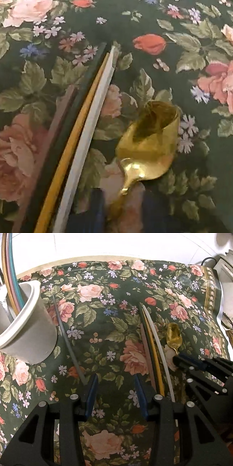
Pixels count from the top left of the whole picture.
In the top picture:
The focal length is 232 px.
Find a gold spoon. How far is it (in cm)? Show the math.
Pixel: (148, 143)
Opposite edges: (116, 157), (171, 164)
Apparent size = √((171 − 116)² + (164 − 157)²) = 55 px
True size ≈ 3.1 cm
Depth = focal length × true size / apparent size = 232 × 3.1 / 55 = 13.1 cm
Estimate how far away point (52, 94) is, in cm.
15.6
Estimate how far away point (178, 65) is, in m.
0.169
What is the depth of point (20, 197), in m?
0.125
